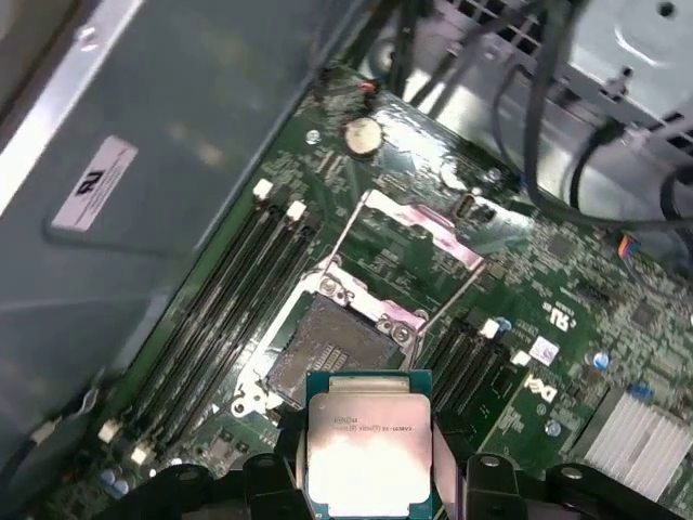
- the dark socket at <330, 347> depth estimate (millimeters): 231
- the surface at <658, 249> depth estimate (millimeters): 247
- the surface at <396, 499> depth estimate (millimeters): 144
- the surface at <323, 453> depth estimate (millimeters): 143
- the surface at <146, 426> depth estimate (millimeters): 228
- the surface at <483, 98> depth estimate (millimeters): 251
